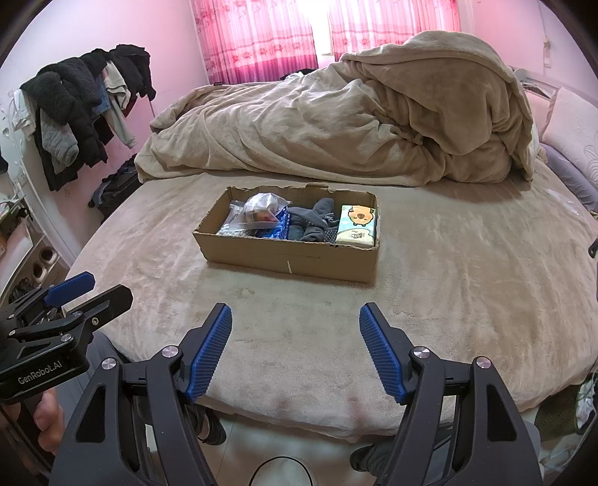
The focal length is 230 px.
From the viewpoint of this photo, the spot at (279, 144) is 49.1 cm away.
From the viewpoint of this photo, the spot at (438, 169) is 43.4 cm away.
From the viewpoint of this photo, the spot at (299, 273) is 31.3 cm away.
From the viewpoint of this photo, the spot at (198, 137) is 55.8 cm away.
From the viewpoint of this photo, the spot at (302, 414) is 20.7 cm away.
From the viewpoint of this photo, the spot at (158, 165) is 67.2 cm away.
